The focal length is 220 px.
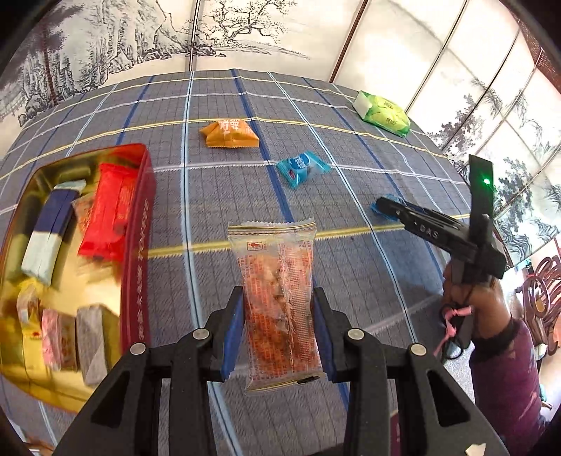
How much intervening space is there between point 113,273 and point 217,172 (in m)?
0.158

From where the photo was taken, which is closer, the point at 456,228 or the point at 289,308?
the point at 289,308

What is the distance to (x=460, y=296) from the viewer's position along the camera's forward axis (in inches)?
6.77

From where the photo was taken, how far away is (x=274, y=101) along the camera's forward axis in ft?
1.195

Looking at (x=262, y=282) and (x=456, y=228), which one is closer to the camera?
(x=262, y=282)

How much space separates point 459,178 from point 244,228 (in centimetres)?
69.1

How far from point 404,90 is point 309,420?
3.767 ft

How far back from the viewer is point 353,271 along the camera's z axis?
0.213 m

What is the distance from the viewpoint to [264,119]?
1.043ft

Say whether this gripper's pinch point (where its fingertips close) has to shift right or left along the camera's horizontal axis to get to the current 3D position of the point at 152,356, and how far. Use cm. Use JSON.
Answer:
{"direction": "left", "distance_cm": 4.9}

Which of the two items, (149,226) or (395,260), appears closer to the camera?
(149,226)

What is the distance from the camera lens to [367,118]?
0.414 metres

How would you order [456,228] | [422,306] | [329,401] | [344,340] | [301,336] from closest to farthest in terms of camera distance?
[344,340]
[301,336]
[329,401]
[456,228]
[422,306]

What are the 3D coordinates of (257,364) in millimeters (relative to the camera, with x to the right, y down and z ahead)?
(-12, 70, 105)

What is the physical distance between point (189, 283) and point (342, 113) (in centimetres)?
45.6

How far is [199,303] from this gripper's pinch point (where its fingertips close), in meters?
0.075

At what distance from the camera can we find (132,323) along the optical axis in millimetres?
107

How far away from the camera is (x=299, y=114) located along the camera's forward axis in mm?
357

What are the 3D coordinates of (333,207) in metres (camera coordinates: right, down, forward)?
(0.065, -0.037, 0.251)

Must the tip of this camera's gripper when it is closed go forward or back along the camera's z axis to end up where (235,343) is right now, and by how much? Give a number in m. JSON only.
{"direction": "back", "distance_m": 0.049}

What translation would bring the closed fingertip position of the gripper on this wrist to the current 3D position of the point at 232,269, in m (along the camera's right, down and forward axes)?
(-0.040, -0.007, 0.054)

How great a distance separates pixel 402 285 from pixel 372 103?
40.7cm

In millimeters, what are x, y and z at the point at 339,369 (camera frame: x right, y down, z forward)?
(20, 45, 62)

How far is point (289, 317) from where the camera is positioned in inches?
4.40

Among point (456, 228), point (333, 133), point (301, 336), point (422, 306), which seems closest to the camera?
point (301, 336)

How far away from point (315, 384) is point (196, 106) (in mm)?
419

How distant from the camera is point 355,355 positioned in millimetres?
67
